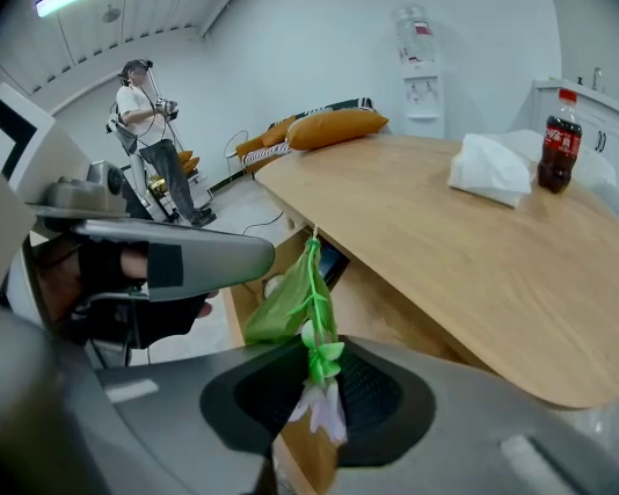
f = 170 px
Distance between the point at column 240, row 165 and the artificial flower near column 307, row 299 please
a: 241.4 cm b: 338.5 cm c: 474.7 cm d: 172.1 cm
b
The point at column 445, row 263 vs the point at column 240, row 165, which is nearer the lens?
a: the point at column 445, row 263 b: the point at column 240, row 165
a
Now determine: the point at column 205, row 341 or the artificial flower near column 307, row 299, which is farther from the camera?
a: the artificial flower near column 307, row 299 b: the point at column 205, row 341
b
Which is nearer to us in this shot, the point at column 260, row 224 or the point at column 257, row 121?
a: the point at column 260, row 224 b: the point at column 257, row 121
a
